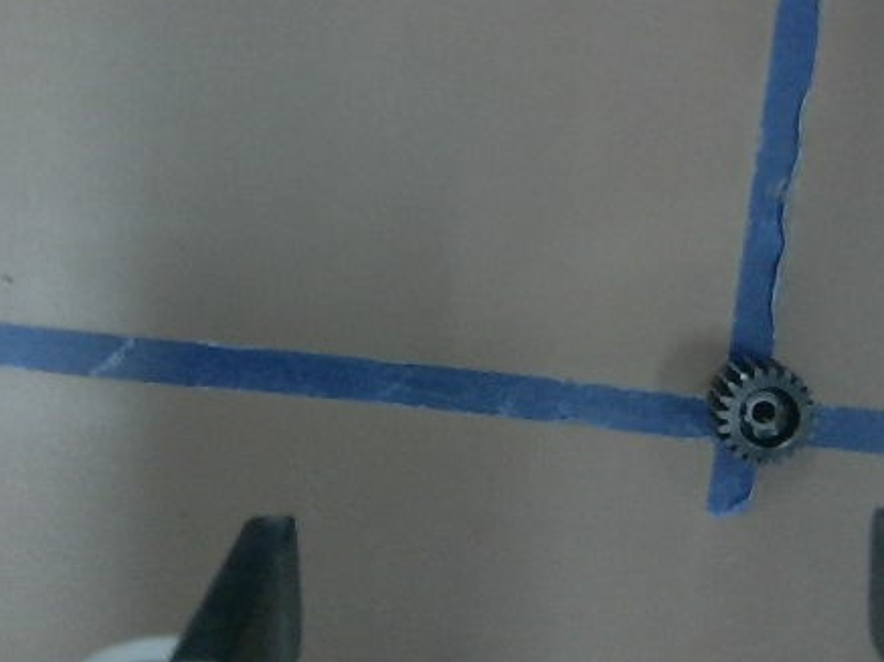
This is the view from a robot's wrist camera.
If the blue tape @ (x=798, y=13) gets towed away from the middle of the image, which side goes first, left or right? Right.
Poking the gear @ (x=759, y=414) so it moves toward the image's vertical centre line: right or left side? Right.
Suppose a hand presses on the camera-view right side of the gear @ (x=759, y=414) and shoves it sideways; will the gear @ (x=759, y=414) go toward the gripper or away from the gripper? Toward the gripper.
Shifting the gripper to the camera's left: is that moving closer to the blue tape @ (x=798, y=13)? No.
